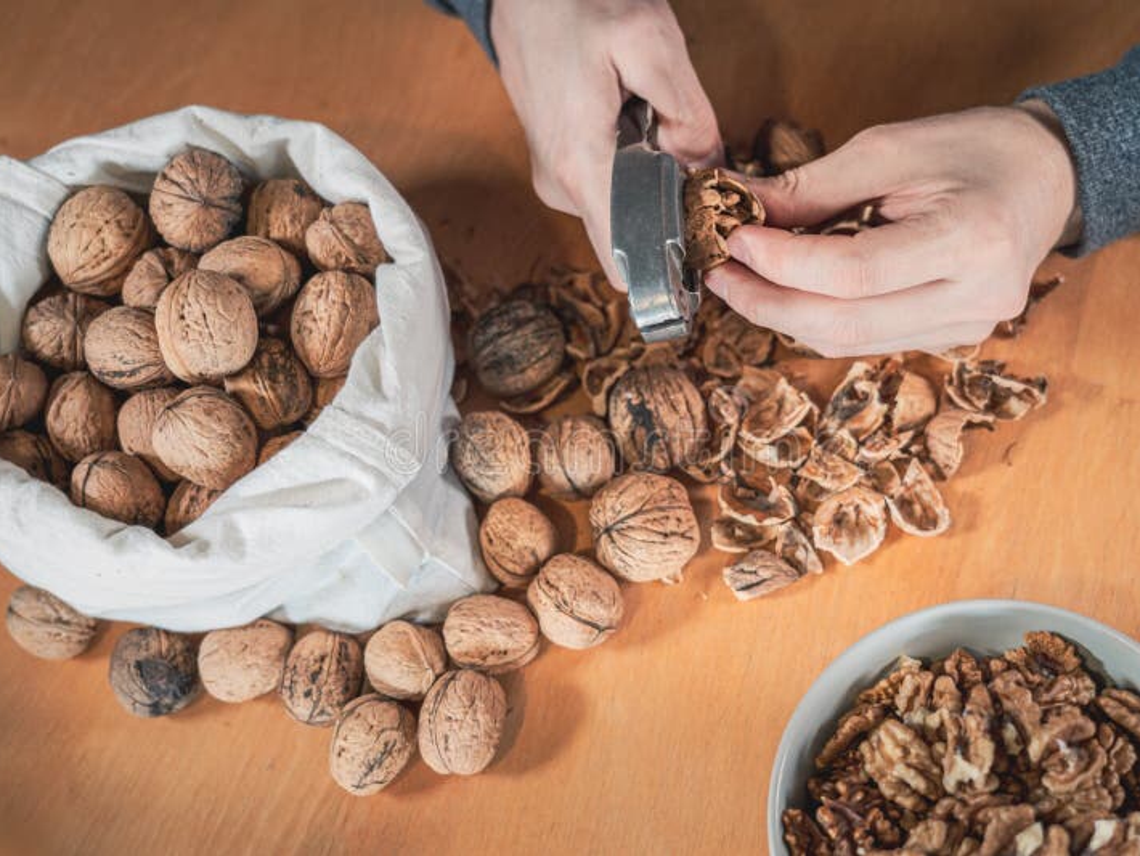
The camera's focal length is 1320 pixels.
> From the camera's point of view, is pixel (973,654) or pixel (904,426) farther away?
pixel (904,426)
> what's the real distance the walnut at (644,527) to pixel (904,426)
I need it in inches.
3.9 inches
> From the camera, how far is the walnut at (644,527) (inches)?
17.3 inches
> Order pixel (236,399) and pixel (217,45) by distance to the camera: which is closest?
pixel (236,399)
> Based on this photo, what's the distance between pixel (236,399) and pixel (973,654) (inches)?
9.7 inches
